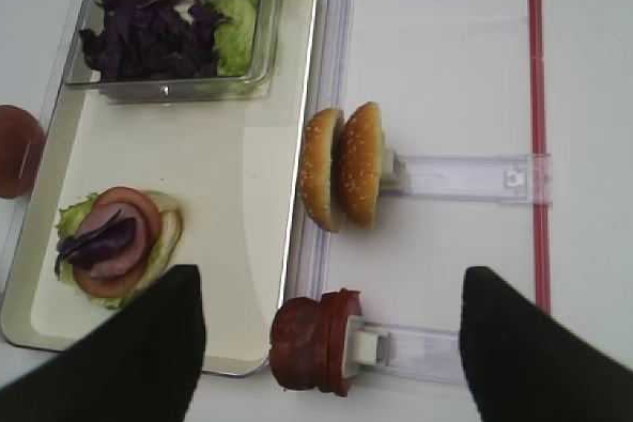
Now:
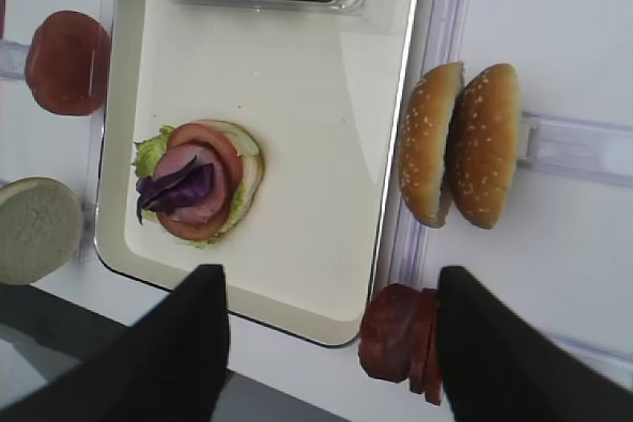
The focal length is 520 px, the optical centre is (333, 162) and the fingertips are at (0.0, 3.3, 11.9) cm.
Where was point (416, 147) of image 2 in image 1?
[310, 148]
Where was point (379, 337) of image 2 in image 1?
[287, 335]
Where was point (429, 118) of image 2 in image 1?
[318, 127]
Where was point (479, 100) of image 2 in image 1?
[354, 121]
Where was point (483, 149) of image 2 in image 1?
[359, 150]
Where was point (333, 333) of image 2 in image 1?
[242, 369]
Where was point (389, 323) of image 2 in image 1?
[296, 324]
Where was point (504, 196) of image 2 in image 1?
[376, 181]
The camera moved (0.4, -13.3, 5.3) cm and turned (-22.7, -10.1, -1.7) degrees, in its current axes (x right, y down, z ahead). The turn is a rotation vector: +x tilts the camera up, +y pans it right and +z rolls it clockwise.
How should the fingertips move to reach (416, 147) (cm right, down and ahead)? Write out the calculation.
Same point in image 1: (310, 148)
Lens distortion: small
Without the rotation = (310, 148) rotated by (22.7, 10.1, 1.7) degrees = (409, -73)
Parallax in y = -73 - 147 = -220 px
Pixels from centre = -73 - 162 = -235 px
Depth = (focal length * move down - pixels from centre * move ahead) / parallax = (520 * (-13.3) - (-235) * 5.3) / (-220) = (-6916 - (-1245.5)) / (-220) = -5670.5 / (-220) = 25.8 cm
Right of the camera = (x - centre x) * depth / focal length = (416 - 333) * 25.8 / 520 = 4.1 cm
Down from the camera = (y - centre y) * depth / focal length = (147 - 162) * 25.8 / 520 = -0.7 cm
From the fingertips = (right, down, depth) - fingertips = (4.1, -0.7, 25.8) - (0.0, 3.3, 11.9) = (4.1, -4.0, 13.9) cm
If I closed now, would that point be between the fingertips? no
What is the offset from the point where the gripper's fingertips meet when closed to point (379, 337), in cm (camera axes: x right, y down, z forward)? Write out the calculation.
Same point in image 1: (287, 335)
Lens distortion: small
Without the rotation = (287, 335) rotated by (22.7, 10.1, 1.7) degrees = (378, 122)
Parallax in y = 122 - 337 = -215 px
Pixels from centre = 122 - 162 = -40 px
Depth = (focal length * move down - pixels from centre * move ahead) / parallax = (520 * (-13.3) - (-40) * 5.3) / (-215) = (-6916 - (-212)) / (-215) = -6704 / (-215) = 31.2 cm
Right of the camera = (x - centre x) * depth / focal length = (379 - 333) * 31.2 / 520 = 2.8 cm
Down from the camera = (y - centre y) * depth / focal length = (337 - 162) * 31.2 / 520 = 10.5 cm
From the fingertips = (right, down, depth) - fingertips = (2.8, 10.5, 31.2) - (0.0, 3.3, 11.9) = (2.8, 7.2, 19.3) cm
If I closed now, would that point be between the fingertips? no
